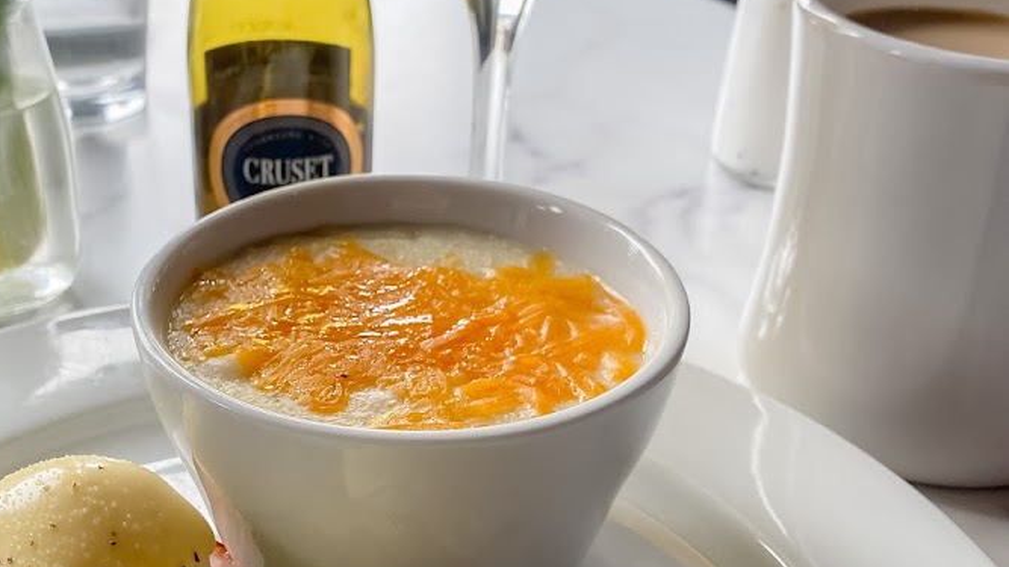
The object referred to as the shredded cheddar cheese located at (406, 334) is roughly 4in long.
